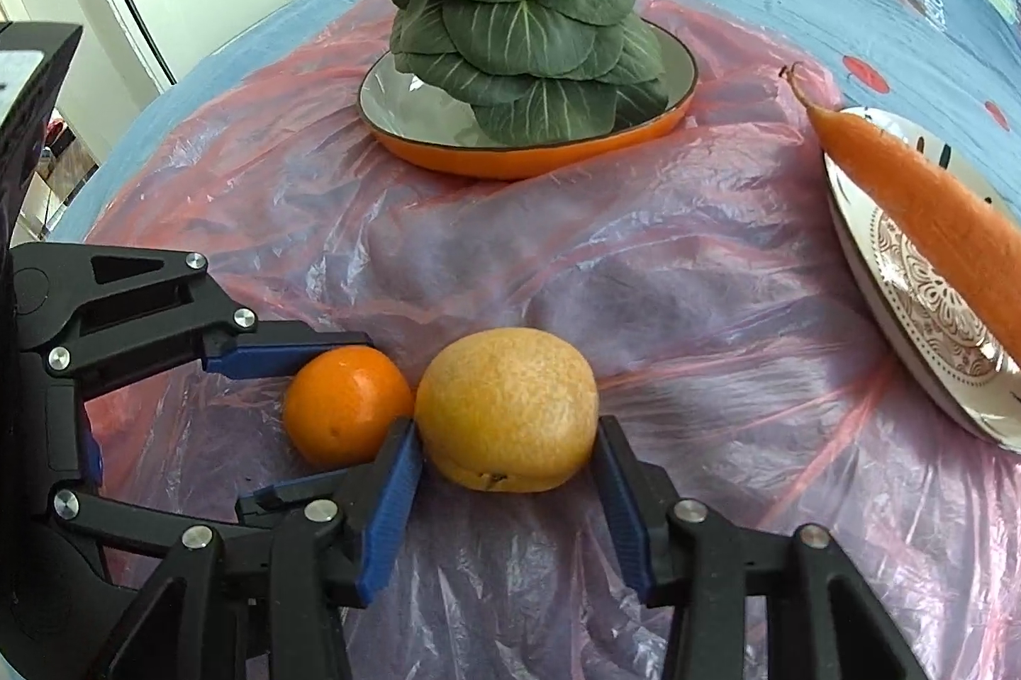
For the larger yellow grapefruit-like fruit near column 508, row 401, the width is 46 mm.
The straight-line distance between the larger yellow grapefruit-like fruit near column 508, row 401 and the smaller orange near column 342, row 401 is 47 mm.
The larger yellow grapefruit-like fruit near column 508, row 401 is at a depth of 97 mm.
